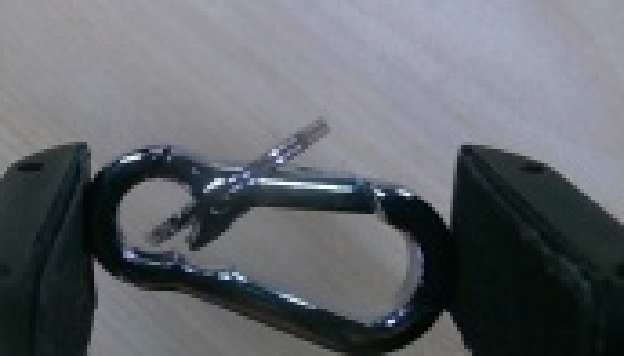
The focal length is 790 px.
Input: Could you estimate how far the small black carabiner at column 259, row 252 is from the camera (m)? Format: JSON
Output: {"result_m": 0.165}
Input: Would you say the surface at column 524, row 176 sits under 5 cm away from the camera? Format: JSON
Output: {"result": false}
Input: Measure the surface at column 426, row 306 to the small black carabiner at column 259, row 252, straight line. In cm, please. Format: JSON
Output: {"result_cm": 6.9}
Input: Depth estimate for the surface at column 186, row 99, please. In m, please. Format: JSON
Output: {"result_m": 0.160}
